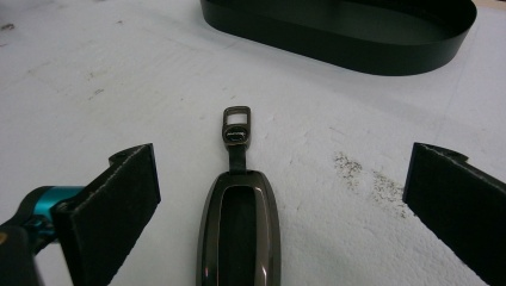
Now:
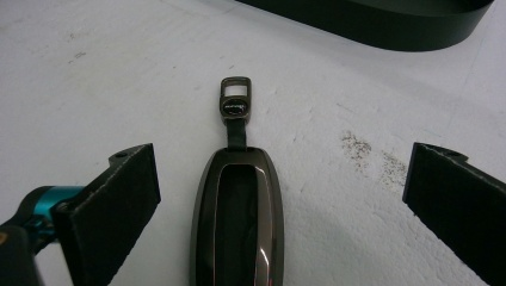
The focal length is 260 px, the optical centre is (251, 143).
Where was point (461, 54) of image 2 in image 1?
[445, 76]
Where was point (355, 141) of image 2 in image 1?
[346, 161]
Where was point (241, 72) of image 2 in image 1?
[242, 101]
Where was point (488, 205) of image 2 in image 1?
on the gripper
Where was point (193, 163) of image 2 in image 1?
[199, 186]
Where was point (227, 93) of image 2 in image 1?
[229, 121]
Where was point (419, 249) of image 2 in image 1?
[407, 260]
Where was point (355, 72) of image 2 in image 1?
[346, 97]
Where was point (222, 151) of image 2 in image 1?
[224, 175]
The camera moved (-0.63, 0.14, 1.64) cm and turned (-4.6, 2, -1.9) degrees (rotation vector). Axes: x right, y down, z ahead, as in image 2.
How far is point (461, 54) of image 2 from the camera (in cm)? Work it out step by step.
Same point in image 1: (445, 76)
Lens distortion: small
Corrected for the turn = (445, 76) rotated by (4.6, -2, 1.9) degrees = (438, 62)
Shift in x = 438 - 461 = -23 px
Pixels from centre = 438 - 251 = 187 px
Depth = (focal length × move right - pixels from centre × move ahead) / shift = (260 × (-0.63) - 187 × 1.64) / (-23) = (-163.8 - 306.68) / (-23) = -470.48 / (-23) = 20.5 cm
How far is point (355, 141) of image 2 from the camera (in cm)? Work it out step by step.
Same point in image 1: (346, 161)
Lens distortion: small
Corrected for the turn = (346, 161) rotated by (4.6, -2, 1.9) degrees = (335, 143)
Shift in x = 335 - 355 = -20 px
Pixels from centre = 335 - 251 = 84 px
Depth = (focal length × move right - pixels from centre × move ahead) / shift = (260 × (-0.63) - 84 × 1.64) / (-20) = (-163.8 - 137.76) / (-20) = -301.56 / (-20) = 15.1 cm
